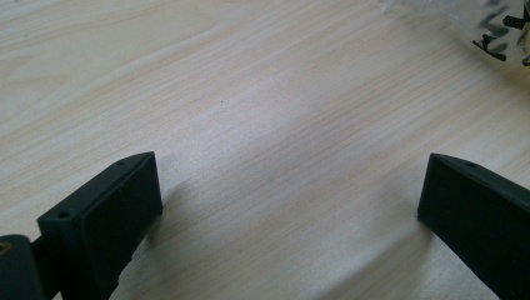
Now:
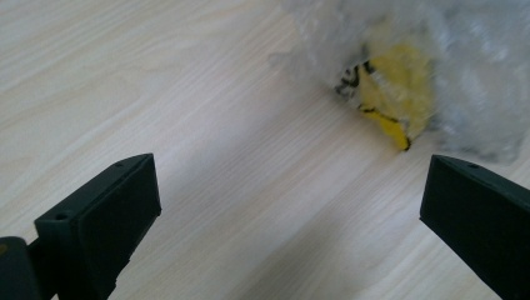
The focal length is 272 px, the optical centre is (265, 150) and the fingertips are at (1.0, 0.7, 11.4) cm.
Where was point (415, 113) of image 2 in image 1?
out of view
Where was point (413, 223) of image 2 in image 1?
out of view
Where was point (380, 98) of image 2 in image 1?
out of view
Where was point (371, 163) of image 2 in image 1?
out of view
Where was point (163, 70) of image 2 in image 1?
[245, 2]
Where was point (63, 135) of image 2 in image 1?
[112, 56]
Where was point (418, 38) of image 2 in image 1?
out of view
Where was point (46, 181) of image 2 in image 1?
[82, 105]
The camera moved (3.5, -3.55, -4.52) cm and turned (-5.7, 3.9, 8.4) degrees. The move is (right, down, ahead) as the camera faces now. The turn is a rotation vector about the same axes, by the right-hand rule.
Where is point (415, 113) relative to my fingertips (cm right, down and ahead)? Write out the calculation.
In image 1: out of view, so can't triangulate
Depth ~ 14.6 cm
Right of the camera = (x - centre x) * depth / focal length = (415 - 265) * 14.6 / 272 = 8.1 cm
Down from the camera = (y - centre y) * depth / focal length = (113 - 150) * 14.6 / 272 = -2.0 cm
From the fingertips = (right, down, depth) - fingertips = (8.1, -2.0, 14.6) - (1.0, 0.7, 11.4) = (7.1, -2.7, 3.2) cm
Between the fingers? no
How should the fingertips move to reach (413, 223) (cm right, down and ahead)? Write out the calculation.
In image 1: out of view, so can't triangulate
Depth ~ 14.4 cm
Right of the camera = (x - centre x) * depth / focal length = (413 - 265) * 14.4 / 272 = 7.8 cm
Down from the camera = (y - centre y) * depth / focal length = (223 - 150) * 14.4 / 272 = 3.9 cm
From the fingertips = (right, down, depth) - fingertips = (7.8, 3.9, 14.4) - (1.0, 0.7, 11.4) = (6.8, 3.2, 3.0) cm
Between the fingers? no
